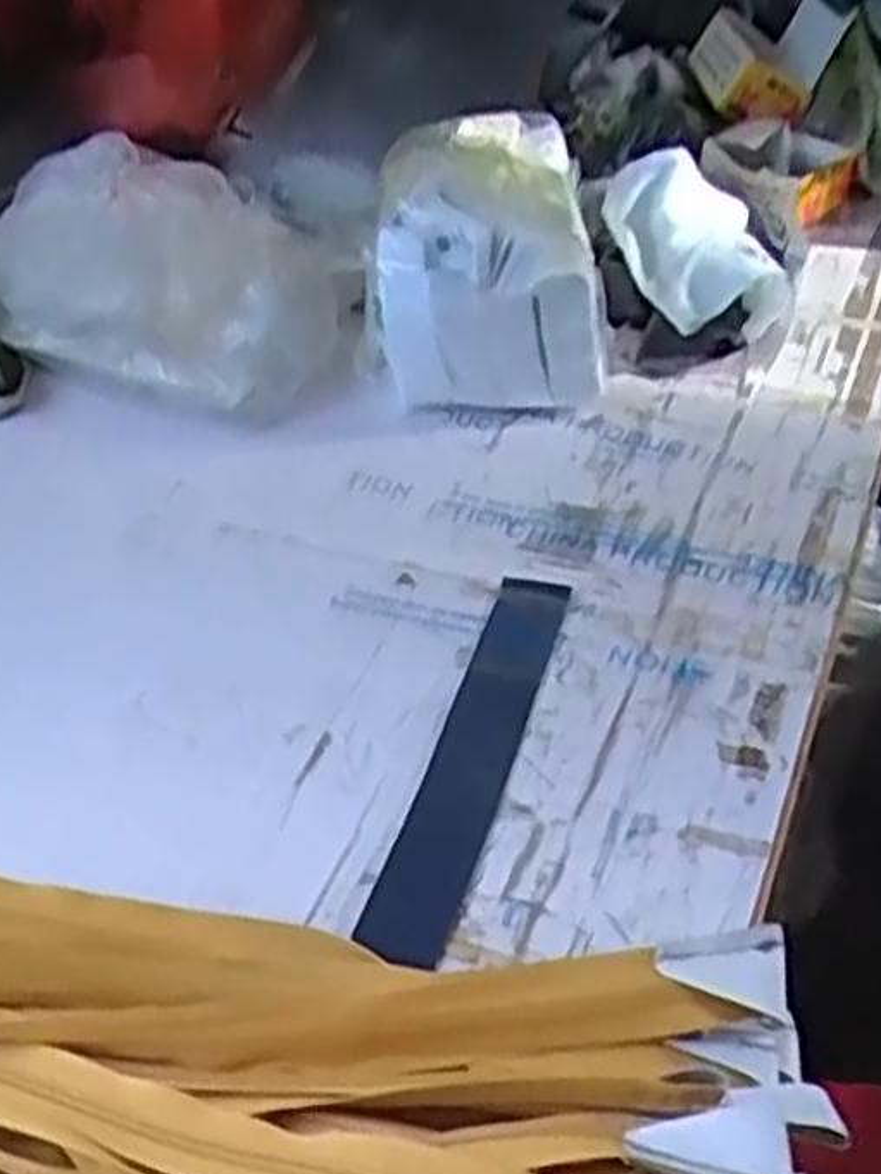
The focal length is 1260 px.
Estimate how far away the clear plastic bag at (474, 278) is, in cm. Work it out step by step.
Opposite edges: (488, 112), (488, 409)
True size ≈ 18.8 cm
Apparent size = 409 − 112 = 297 px
Distance = focal length × true size / apparent size = 1260 × 18.8 / 297 = 79.8 cm
